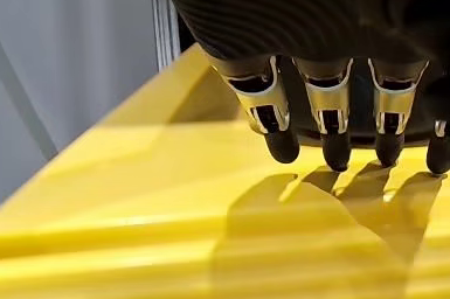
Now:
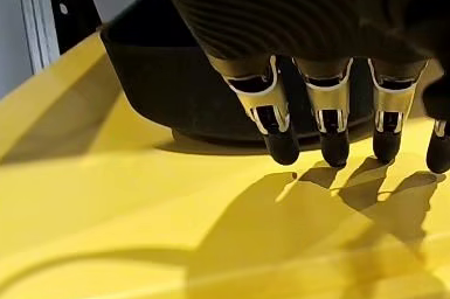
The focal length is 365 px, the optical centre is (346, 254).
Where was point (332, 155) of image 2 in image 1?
on the gripper
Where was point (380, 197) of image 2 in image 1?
moved
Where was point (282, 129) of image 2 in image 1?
on the gripper
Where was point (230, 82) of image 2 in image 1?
on the gripper
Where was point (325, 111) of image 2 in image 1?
on the gripper
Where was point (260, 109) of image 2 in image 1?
on the gripper
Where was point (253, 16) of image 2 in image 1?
on the gripper
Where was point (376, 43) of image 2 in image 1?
on the gripper
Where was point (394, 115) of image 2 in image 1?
on the gripper
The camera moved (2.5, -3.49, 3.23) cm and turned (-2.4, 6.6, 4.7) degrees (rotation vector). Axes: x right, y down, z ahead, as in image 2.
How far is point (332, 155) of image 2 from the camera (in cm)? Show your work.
In image 1: it moves with the camera, so can't triangulate
Depth by eye: about 15.6 cm
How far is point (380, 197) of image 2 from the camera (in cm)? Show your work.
In image 1: it moved, so can't triangulate
Depth by eye: about 15.4 cm
